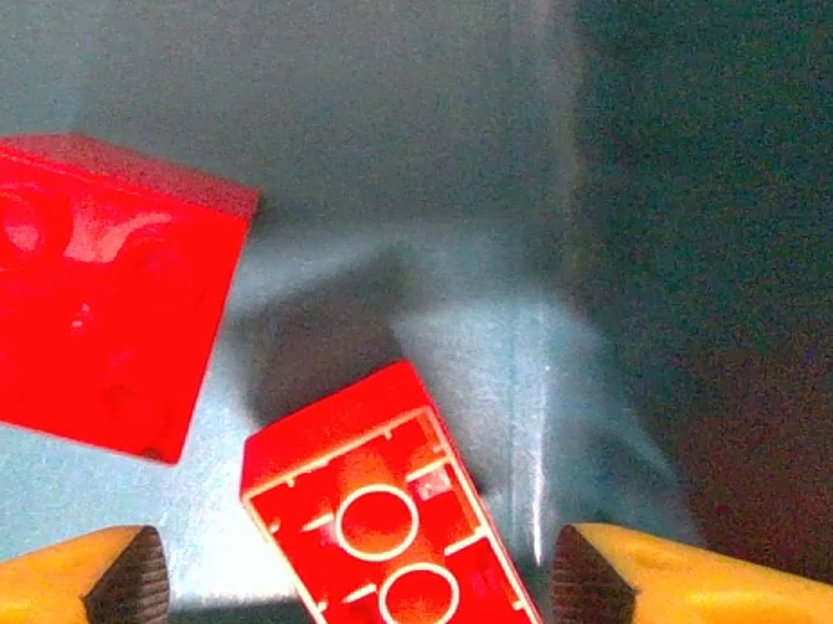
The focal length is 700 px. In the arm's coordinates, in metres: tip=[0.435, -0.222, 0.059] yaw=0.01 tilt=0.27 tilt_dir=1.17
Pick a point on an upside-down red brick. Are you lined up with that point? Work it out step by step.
Upside-down red brick: at (393, 561)
Going straight down, the gripper lands at: (351, 520)
Gap right in the image ≈ 0.007 m
Gap up in the image ≈ -0.008 m
Image right, in the arm's axes = (cos(yaw), sin(yaw)) = (cos(0.01), sin(0.01)) = (1.000, 0.010)
Image up, in the arm's axes = (-sin(yaw), cos(yaw)) = (-0.010, 1.000)
Move = gap right × image right + gap up × image up = 0.007 × (1.000, 0.010) + (-0.008) × (-0.010, 1.000) = (0.007, -0.008) m
Target = tip + move = (0.435, -0.222) + (0.007, -0.008) = (0.442, -0.230) m
Distance to move = √(0.007² + (-0.008)²) = 0.011 m
Lined up (within 0.02 m)? 0.011 < 0.02, so yes
